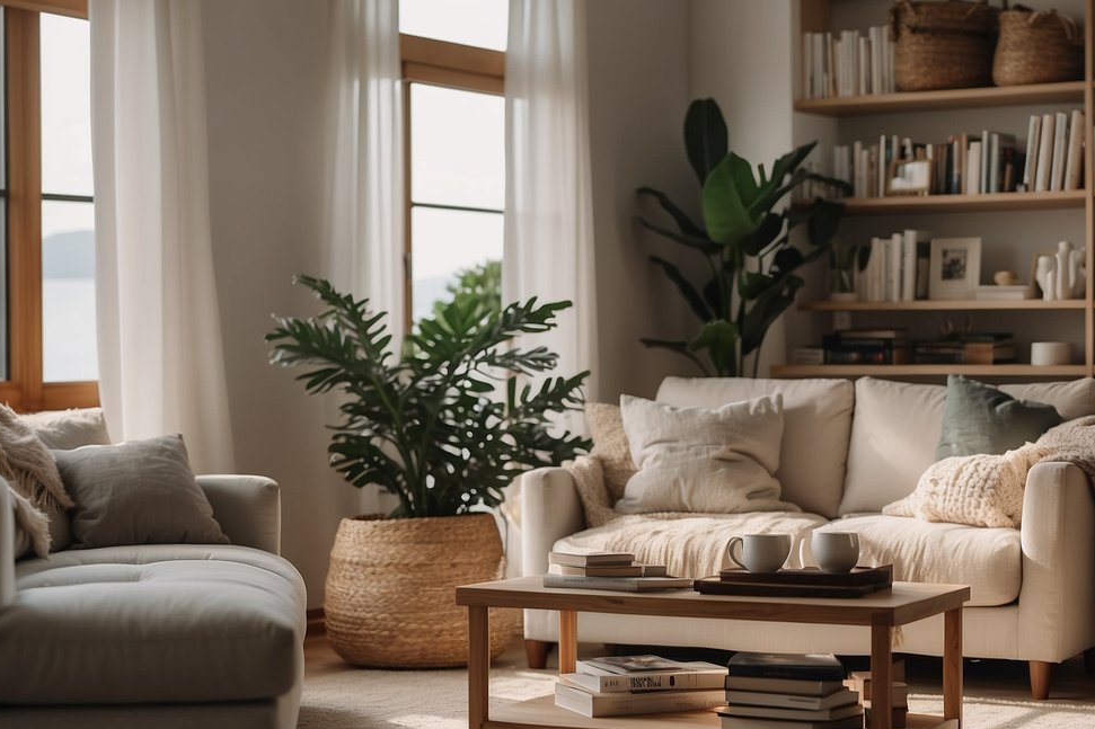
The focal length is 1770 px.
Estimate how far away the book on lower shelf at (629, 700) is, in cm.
390.0
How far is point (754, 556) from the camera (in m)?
3.689
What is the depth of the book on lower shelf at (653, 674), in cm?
392.8
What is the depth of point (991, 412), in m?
5.000
